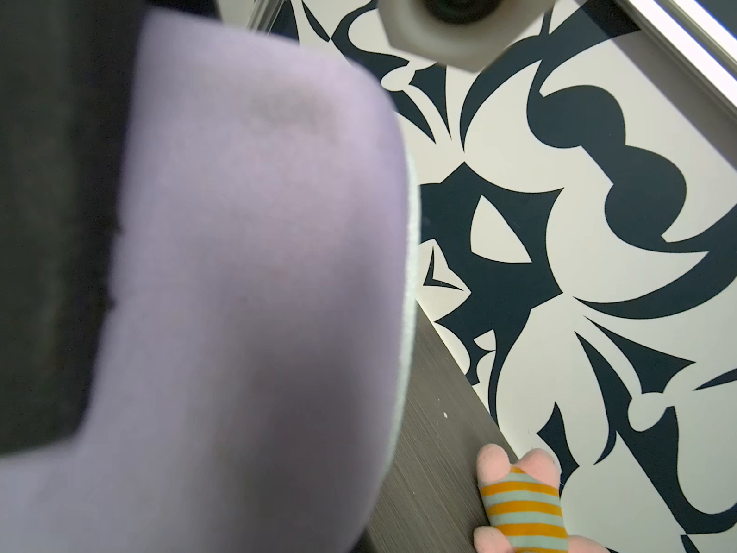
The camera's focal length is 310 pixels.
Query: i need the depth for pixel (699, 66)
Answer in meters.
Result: 0.360 m
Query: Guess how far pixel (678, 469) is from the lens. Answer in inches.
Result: 17.8 in
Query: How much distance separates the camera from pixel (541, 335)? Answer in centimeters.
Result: 50.4 cm
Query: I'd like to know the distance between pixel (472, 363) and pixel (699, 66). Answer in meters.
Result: 0.421 m
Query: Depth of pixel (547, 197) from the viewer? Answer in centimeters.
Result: 46.5 cm
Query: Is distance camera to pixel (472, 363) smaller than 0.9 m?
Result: yes
